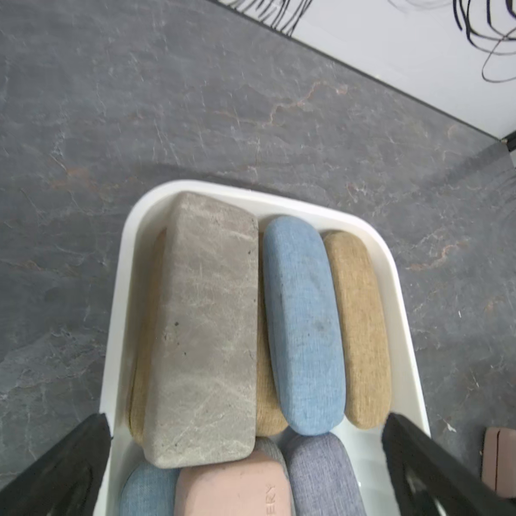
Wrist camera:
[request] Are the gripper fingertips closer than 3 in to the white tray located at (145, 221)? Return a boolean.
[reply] False
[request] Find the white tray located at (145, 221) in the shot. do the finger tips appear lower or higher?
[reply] Lower
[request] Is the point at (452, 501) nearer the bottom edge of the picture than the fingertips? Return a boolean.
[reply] True
